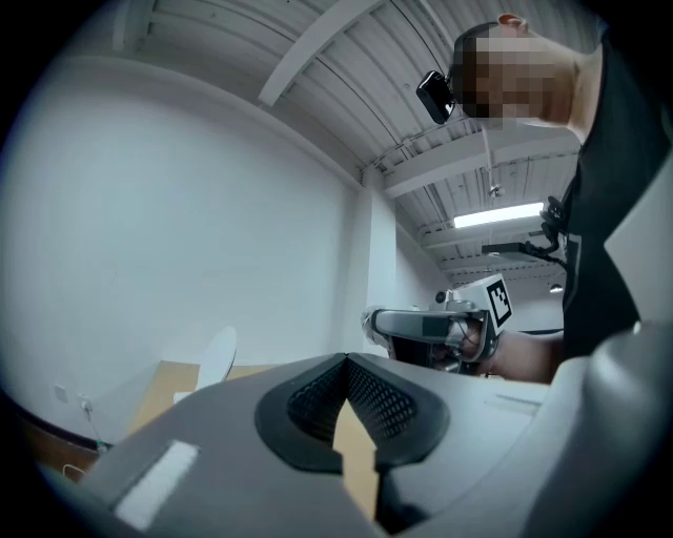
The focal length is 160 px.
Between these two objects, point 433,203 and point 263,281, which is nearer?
point 263,281

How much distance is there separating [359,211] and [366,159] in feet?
2.364

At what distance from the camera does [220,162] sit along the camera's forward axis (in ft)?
2.685

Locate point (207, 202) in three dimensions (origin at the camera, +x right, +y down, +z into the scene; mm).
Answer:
(-803, -410, 779)

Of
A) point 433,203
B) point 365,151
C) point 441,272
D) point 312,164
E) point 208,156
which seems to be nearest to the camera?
point 208,156

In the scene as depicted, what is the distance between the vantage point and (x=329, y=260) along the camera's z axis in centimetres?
136.3

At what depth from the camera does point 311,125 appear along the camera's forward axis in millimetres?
1221

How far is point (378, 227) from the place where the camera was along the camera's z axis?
1527 millimetres

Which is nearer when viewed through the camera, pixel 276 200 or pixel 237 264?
pixel 237 264

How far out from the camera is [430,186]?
181.8 cm

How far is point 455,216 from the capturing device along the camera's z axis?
154.9 cm

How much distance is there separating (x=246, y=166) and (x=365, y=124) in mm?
1209

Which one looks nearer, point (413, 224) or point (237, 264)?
point (237, 264)

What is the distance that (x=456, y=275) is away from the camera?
4.202 meters

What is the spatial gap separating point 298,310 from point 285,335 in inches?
7.88

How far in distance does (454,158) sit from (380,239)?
3.626ft

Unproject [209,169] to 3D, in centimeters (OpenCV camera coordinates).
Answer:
(-84.1, -65.2, 77.6)

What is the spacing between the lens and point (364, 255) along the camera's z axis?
4.642 feet

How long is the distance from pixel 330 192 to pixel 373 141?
78.1cm

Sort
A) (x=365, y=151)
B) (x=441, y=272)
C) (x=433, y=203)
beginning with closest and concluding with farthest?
(x=365, y=151), (x=433, y=203), (x=441, y=272)

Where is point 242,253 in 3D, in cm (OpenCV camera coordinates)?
(-59.4, -9.2, 90.3)

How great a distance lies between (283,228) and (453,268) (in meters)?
4.236

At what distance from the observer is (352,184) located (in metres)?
1.611
